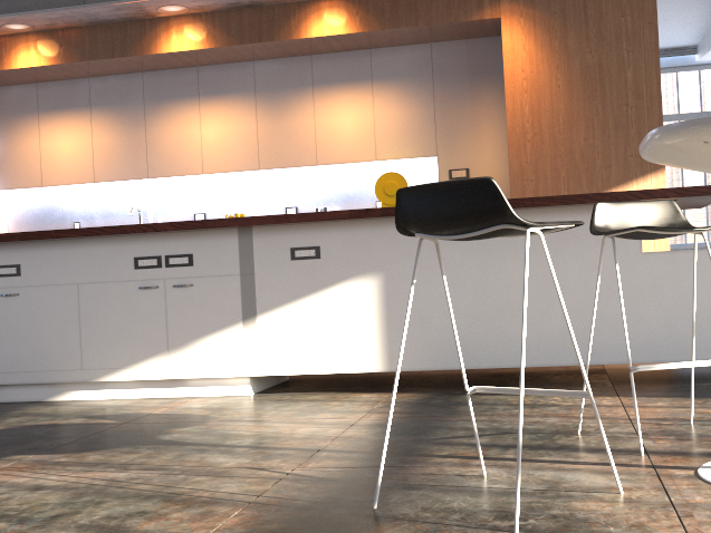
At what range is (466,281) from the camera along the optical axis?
16.7 ft

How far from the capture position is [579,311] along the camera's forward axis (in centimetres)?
497

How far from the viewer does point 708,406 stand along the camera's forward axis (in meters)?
4.07

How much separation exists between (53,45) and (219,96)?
1364mm

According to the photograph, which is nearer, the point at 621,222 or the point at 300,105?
the point at 621,222

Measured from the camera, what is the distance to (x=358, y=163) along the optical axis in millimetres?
7973

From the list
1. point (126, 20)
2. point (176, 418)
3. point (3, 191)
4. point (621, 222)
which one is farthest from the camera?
point (3, 191)

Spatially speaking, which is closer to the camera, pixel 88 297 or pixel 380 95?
pixel 88 297

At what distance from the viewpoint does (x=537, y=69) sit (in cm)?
709

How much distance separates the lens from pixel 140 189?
28.0 feet

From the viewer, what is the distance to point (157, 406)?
507 centimetres

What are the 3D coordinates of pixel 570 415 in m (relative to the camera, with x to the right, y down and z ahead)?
(0.88, 0.61, 4.02)

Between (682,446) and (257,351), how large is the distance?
264cm

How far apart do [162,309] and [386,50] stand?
11.2 ft

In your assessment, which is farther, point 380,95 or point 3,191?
point 3,191

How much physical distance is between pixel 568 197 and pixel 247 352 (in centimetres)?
187

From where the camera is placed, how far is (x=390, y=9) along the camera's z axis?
7316 millimetres

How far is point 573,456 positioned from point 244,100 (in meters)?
5.58

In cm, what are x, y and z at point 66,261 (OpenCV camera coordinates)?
(-162, -3, 553)

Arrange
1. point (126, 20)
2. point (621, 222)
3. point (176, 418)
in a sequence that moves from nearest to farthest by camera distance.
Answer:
point (621, 222), point (176, 418), point (126, 20)

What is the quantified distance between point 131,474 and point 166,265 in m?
2.32

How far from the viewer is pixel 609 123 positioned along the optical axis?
6.99 metres

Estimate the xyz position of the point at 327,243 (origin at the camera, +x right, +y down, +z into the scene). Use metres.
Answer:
(-0.15, -0.12, 5.23)
